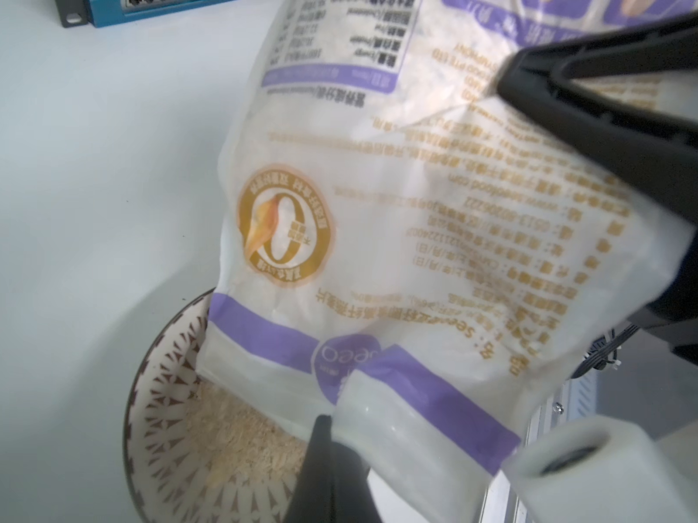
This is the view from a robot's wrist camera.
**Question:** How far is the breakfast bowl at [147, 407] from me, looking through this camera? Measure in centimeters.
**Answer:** 11.4 centimeters

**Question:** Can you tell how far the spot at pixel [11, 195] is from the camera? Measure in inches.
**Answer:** 6.3 inches

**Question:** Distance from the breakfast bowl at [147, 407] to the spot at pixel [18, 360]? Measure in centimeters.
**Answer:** 8.6 centimeters

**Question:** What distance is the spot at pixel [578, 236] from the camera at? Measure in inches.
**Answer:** 3.1 inches

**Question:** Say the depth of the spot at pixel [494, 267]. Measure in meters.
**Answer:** 0.087 meters

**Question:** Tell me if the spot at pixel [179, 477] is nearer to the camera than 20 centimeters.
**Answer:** Yes

